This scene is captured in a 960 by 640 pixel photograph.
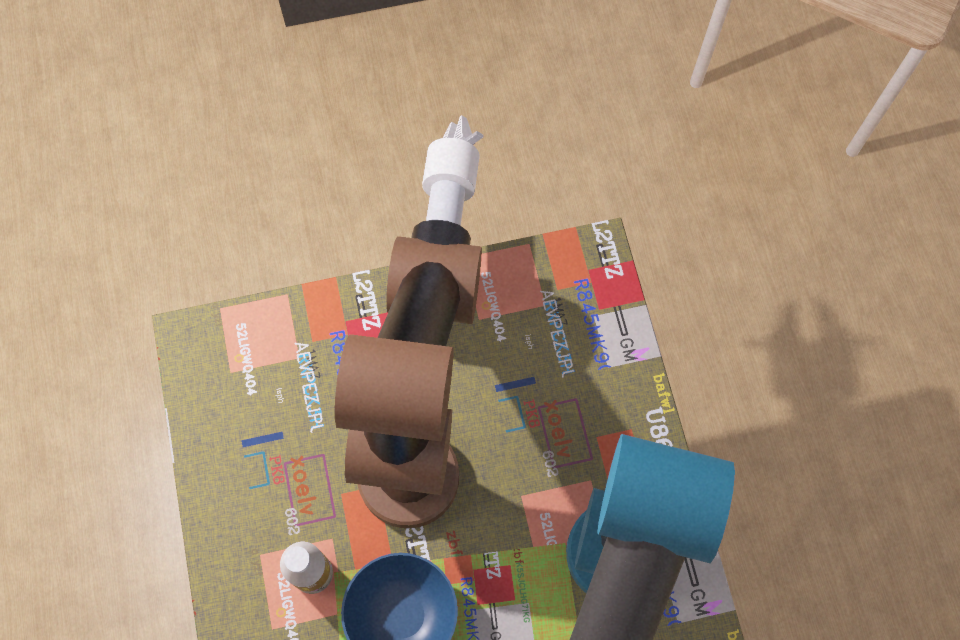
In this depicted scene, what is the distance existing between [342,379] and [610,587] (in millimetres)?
343

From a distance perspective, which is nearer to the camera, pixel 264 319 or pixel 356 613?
pixel 356 613

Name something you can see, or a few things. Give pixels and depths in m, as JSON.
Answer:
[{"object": "bottle", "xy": [306, 567], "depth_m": 1.384}]

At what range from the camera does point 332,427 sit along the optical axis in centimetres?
158.0

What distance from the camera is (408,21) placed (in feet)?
8.779

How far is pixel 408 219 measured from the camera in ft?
8.237

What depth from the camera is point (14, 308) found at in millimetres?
2441

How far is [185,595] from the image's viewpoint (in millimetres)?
2247

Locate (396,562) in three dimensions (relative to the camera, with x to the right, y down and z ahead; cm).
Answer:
(-10.8, 31.3, 148.3)

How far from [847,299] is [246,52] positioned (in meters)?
1.453

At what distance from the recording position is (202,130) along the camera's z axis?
8.469 feet

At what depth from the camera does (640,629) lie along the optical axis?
1129mm

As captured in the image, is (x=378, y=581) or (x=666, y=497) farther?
(x=378, y=581)

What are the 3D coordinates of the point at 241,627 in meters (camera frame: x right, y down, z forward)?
(-0.310, 0.399, 1.492)

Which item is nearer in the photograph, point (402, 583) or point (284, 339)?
point (402, 583)

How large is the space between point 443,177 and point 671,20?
131.8 cm

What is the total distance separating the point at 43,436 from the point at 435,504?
1184mm

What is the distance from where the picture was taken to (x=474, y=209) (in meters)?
2.519
